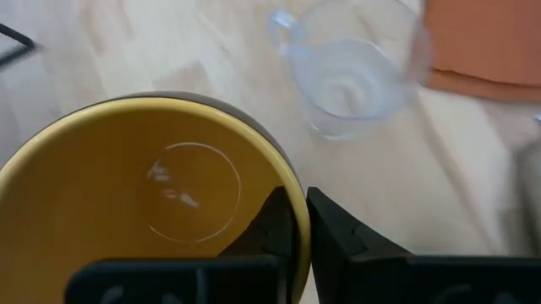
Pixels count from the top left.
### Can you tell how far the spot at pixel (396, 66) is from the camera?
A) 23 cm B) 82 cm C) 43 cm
A) 23 cm

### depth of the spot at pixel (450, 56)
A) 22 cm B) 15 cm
A) 22 cm

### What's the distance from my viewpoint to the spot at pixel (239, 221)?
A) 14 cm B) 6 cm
A) 14 cm

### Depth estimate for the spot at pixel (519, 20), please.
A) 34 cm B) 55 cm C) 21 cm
C) 21 cm

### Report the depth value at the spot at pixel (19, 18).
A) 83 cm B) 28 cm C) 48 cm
B) 28 cm

